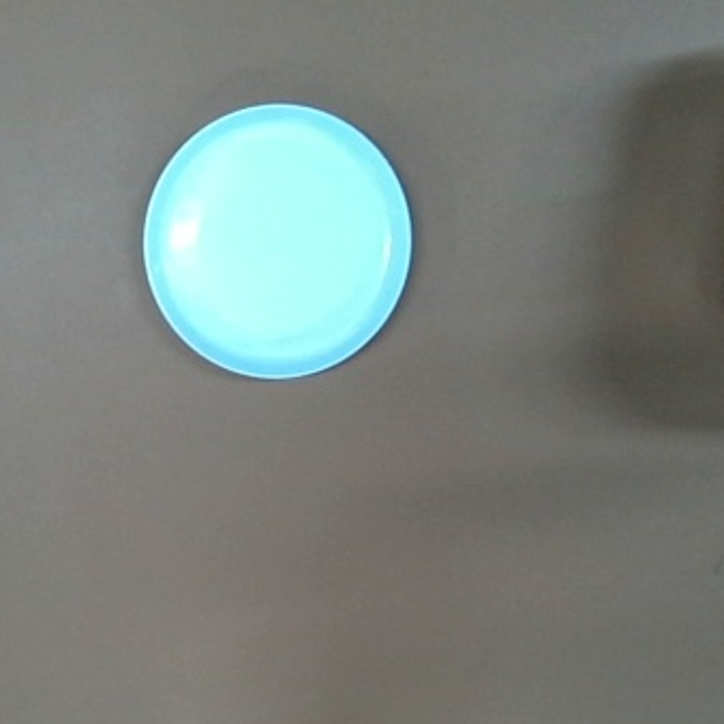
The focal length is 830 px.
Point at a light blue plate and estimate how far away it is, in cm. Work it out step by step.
Position in the image: (277, 238)
Opposite edges: (216, 363), (338, 120)
Size in pixels = sqrt((338 - 216)^2 + (363 - 120)^2) = 272 px
Physical size ≈ 18.6 cm
Depth = focal length * physical size / size in pixels = 830 * 18.6 / 272 = 56.8 cm
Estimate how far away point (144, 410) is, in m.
0.626
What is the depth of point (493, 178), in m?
0.578
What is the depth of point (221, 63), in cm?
57.0
